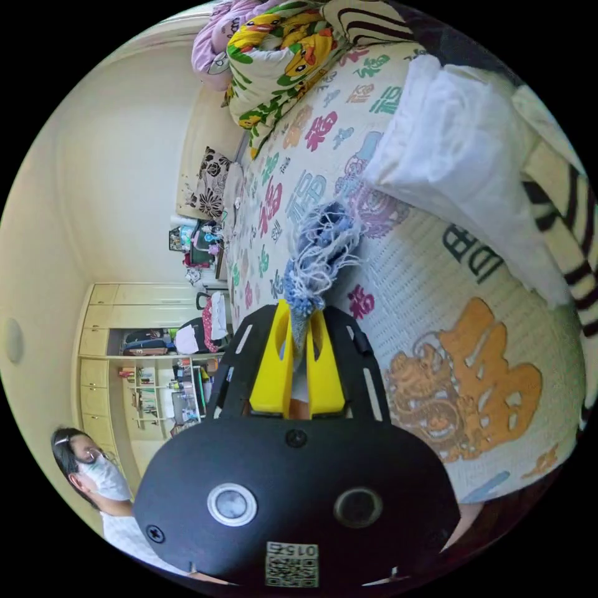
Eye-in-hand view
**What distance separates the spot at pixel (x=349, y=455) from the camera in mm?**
39 mm.

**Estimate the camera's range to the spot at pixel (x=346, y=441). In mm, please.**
43 mm.

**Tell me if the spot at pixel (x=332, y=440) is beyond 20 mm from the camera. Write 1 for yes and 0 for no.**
1

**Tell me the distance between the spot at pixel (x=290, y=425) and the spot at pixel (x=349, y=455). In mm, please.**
21 mm.

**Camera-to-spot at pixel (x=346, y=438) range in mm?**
43 mm.

